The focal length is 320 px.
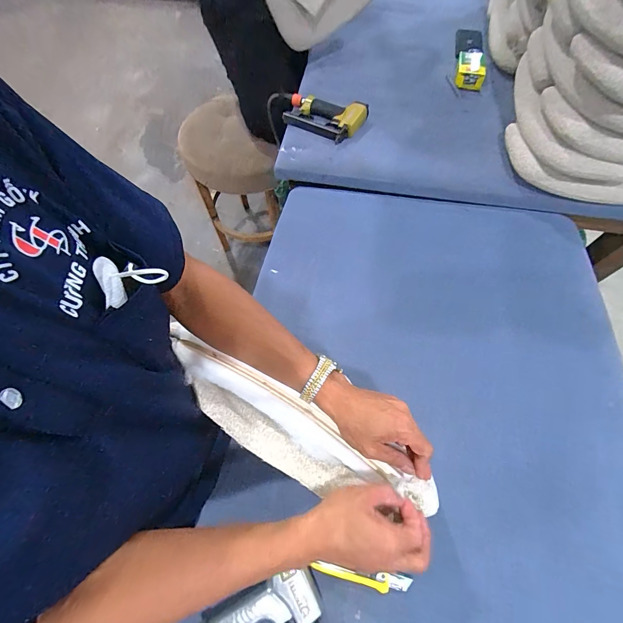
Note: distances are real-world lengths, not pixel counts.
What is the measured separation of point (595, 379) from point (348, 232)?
23.85 inches

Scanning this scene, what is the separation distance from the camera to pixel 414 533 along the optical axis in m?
0.338

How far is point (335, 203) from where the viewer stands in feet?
2.809

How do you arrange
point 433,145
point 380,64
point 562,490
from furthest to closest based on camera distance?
point 380,64 → point 433,145 → point 562,490

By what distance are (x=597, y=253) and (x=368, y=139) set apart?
76.1 cm

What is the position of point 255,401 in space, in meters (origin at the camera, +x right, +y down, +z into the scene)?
(-0.074, 0.119, 0.425)

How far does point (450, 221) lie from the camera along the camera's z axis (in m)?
0.814

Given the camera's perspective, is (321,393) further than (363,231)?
No

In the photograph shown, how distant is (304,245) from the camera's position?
827 millimetres

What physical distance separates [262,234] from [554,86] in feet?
3.659

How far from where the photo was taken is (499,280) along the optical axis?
2.381 feet

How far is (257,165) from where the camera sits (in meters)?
1.192

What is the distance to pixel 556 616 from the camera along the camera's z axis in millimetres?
459

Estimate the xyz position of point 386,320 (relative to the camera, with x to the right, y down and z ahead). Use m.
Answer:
(0.178, 0.020, 0.758)

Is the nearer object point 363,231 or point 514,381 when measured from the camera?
point 514,381

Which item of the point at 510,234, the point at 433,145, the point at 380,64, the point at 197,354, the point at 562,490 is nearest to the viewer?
the point at 197,354

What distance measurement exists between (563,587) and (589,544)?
0.082 metres

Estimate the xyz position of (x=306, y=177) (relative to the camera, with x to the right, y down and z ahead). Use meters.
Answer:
(-0.012, -0.357, 0.860)

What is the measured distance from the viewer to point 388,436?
352 mm

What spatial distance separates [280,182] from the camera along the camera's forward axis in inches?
42.90

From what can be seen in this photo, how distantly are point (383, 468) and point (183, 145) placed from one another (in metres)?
1.334

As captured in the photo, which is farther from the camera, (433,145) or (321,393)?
(433,145)

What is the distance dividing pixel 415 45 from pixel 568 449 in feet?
4.057
